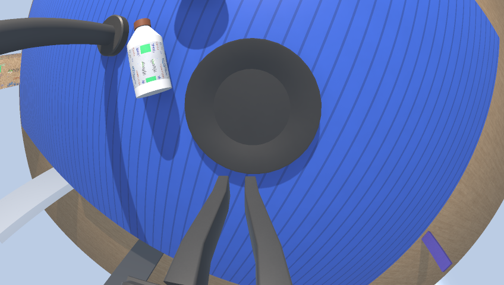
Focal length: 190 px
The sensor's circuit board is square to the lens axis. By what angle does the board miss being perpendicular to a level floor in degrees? 70
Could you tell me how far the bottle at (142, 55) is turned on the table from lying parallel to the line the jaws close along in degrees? 78
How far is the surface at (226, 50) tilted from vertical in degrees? 73
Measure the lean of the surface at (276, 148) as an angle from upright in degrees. 71
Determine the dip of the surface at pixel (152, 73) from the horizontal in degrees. 44
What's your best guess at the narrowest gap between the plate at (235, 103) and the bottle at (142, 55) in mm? 27
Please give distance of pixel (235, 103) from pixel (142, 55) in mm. 165
